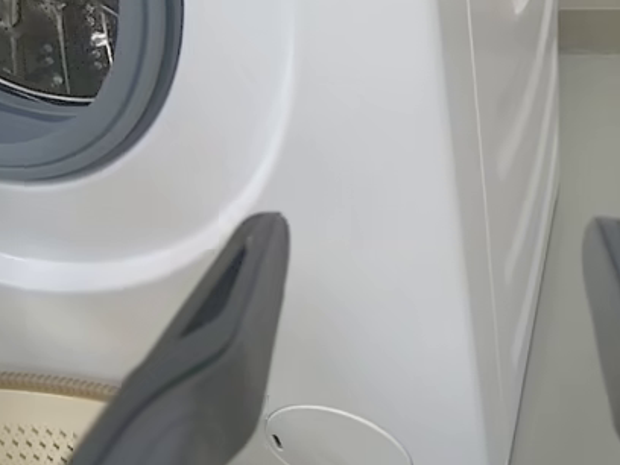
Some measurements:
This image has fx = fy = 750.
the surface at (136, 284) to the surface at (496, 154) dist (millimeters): 237
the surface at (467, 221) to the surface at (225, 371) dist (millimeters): 316
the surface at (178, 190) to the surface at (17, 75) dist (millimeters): 218
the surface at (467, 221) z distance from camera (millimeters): 381
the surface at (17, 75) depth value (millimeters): 583
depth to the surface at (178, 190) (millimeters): 450
